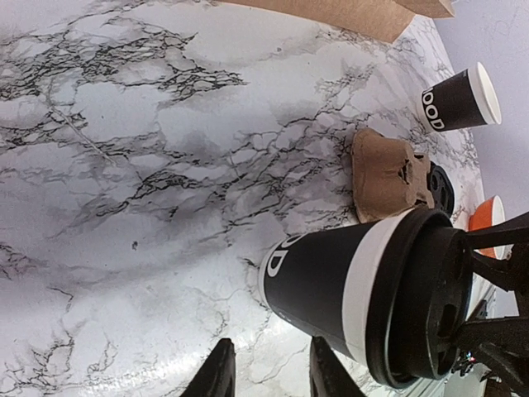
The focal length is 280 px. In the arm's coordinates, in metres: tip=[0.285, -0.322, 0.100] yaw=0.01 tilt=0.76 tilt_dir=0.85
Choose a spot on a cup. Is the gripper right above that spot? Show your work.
Cup: pixel (464, 101)
Spot straight below the gripper: (197, 300)
Offset right in the picture: about 0.297 m
Offset up in the picture: about 0.198 m
Picture right, in the arm's axes = (cos(yaw), sin(yaw)) = (cos(0.01), sin(0.01)) = (1.000, 0.010)
Picture up, in the arm's axes = (-sin(yaw), cos(yaw)) = (-0.010, 1.000)
Move = offset right * picture right + offset up * picture up = 0.297 * (1.000, 0.010) + 0.198 * (-0.010, 1.000) = (0.295, 0.201) m
New position = tip + move = (0.285, -0.322) + (0.295, 0.201) = (0.580, -0.121) m
Length of the move = sqrt(0.295^2 + 0.201^2) = 0.357 m
Lined up (within 0.02 m)? 0.357 >= 0.02, so no
